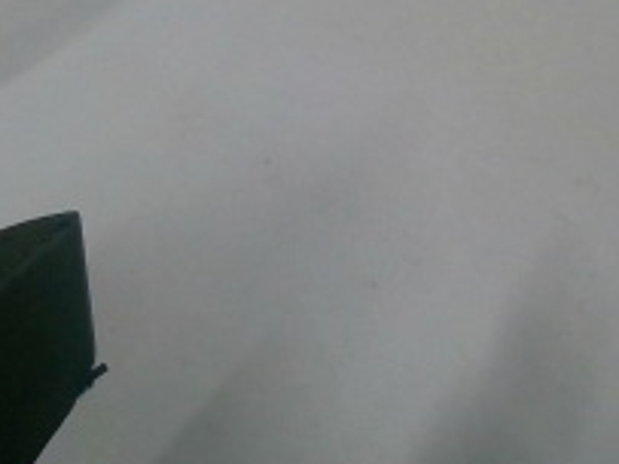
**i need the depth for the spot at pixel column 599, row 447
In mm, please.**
127 mm.

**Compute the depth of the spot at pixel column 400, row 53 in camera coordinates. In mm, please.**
183 mm.

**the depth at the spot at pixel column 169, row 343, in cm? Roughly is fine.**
13 cm.

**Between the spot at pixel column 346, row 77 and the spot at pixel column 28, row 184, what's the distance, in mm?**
83 mm.

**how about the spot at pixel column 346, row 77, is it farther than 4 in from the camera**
Yes.

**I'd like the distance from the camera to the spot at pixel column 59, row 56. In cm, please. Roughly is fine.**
17 cm.

